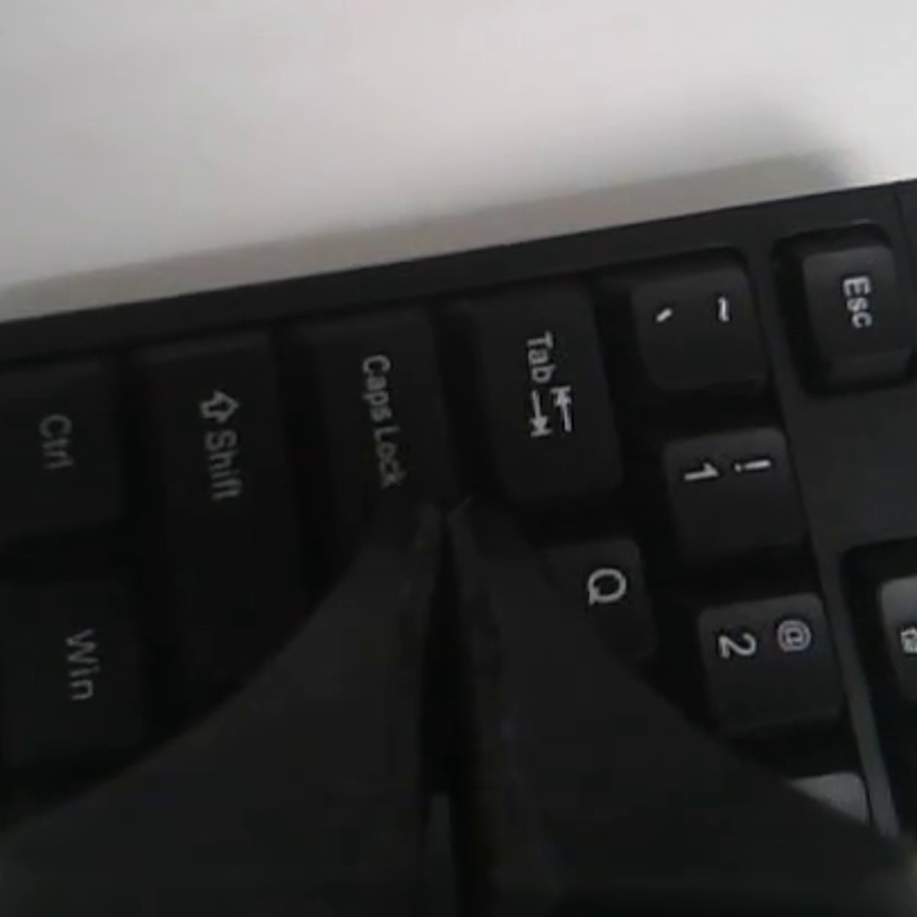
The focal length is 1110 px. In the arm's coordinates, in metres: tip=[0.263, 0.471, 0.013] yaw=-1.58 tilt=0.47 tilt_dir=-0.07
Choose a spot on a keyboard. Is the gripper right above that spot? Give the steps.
Keyboard: pixel (750, 421)
Spot straight below the gripper: (430, 606)
Gap right in the picture ≈ 0.037 m
Gap up in the picture ≈ 0.024 m
Picture right, in the arm's axes = (cos(yaw), sin(yaw)) = (cos(-1.58), sin(-1.58)) = (-0.009, -1.000)
Picture up, in the arm's axes = (-sin(yaw), cos(yaw)) = (1.000, -0.009)
Move = gap right × picture right + gap up × picture up = 0.037 × (-0.009, -1.000) + 0.024 × (1.000, -0.009) = (0.024, -0.037) m
Goal = tip + move = (0.263, 0.471) + (0.024, -0.037) = (0.287, 0.434) m
Length of the move = √(0.024² + (-0.037)²) = 0.044 m
Lined up (within 0.02 m)? 0.044 ≥ 0.02, so no
